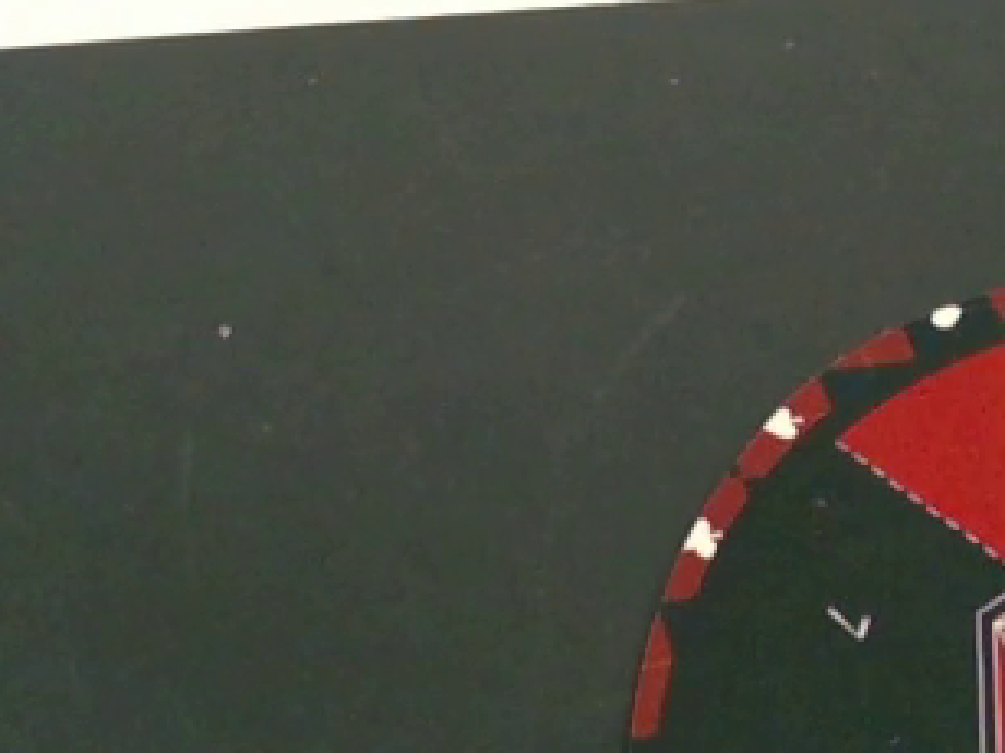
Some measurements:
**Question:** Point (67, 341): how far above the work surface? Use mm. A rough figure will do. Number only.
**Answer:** 0

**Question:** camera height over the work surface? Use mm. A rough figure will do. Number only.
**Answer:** 361

